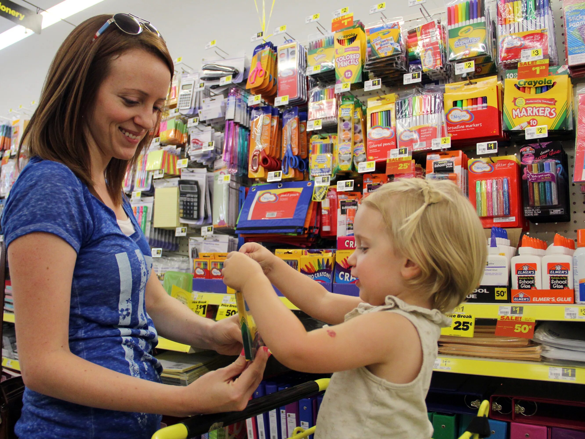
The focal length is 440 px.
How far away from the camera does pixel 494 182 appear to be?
2.05m

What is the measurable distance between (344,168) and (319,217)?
1.05ft

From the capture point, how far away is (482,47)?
7.07 ft

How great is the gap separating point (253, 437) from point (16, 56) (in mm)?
6184

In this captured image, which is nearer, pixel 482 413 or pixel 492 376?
pixel 482 413

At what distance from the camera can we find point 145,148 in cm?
123

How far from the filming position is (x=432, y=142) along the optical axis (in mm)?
2212

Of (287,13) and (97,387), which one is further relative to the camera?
(287,13)

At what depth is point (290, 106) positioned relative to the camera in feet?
9.38

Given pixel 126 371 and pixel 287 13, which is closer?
pixel 126 371

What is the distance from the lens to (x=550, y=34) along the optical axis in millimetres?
2054

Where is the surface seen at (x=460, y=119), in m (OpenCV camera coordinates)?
(0.84, -0.50, 2.18)

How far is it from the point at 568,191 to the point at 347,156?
1.09 meters

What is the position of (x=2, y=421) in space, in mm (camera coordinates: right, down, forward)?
(-788, 547, 1186)

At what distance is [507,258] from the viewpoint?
1686 millimetres

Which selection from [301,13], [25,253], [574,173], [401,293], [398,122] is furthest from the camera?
[301,13]

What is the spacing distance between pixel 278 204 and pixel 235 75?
106 cm

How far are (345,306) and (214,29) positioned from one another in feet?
13.5

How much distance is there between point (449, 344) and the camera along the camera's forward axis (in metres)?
1.74

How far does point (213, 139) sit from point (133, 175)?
825 millimetres

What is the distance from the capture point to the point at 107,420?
33.8 inches

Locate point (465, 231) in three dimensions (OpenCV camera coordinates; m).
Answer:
(0.36, 0.02, 0.91)

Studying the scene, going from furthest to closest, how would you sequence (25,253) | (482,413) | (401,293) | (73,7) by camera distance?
(73,7), (482,413), (401,293), (25,253)
